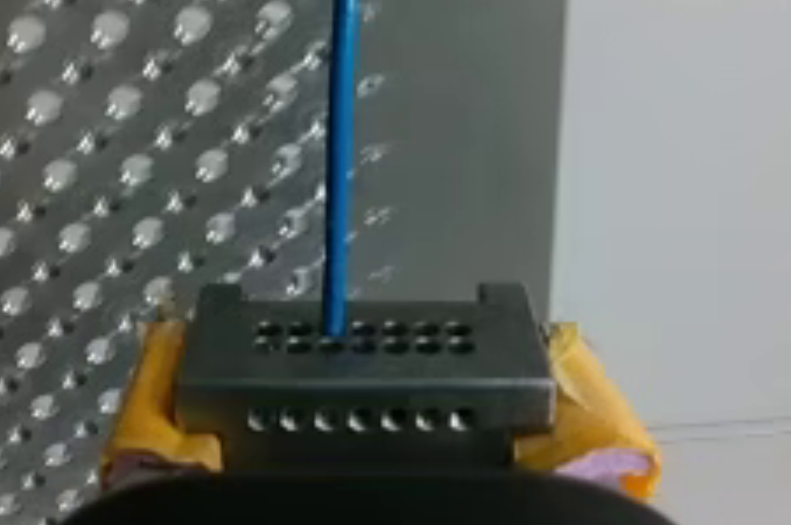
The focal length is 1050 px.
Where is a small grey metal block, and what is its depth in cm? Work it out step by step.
Pixel: (414, 393)
Edges: (179, 379), (547, 375)
Apparent size = √((547 - 179)² + (379 - 375)²) = 368 px
Actual size ≈ 4.0 cm
Distance from the camera = focal length · actual size / apparent size = 1050 · 4.0 / 368 = 11.4 cm
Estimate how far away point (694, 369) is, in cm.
33.6
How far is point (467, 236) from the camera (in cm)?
29.4
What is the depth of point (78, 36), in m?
0.258
